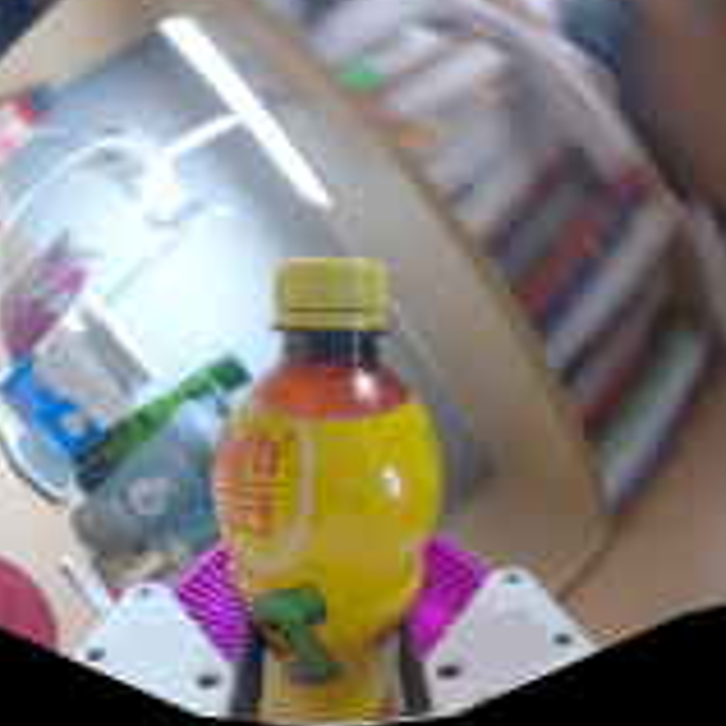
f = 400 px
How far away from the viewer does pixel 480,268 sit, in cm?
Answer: 30.7 cm
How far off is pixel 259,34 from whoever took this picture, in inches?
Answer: 10.8 in
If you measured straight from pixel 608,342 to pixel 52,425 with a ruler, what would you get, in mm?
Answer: 610 mm
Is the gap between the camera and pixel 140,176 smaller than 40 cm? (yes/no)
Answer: no
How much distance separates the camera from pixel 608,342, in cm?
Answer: 36.3 cm
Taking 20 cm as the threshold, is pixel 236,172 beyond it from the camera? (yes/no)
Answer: yes
